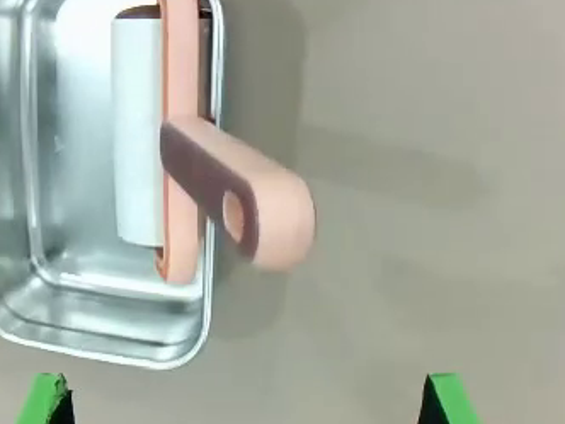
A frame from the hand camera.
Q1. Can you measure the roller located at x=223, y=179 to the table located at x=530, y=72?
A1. 7.1 inches.

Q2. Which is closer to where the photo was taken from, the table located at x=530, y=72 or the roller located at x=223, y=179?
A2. The roller.

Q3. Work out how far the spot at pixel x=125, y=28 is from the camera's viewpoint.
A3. 9.5 inches.

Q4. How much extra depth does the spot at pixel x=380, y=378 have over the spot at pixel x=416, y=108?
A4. 1.8 inches.

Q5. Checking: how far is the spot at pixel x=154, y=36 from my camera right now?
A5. 9.5 inches.

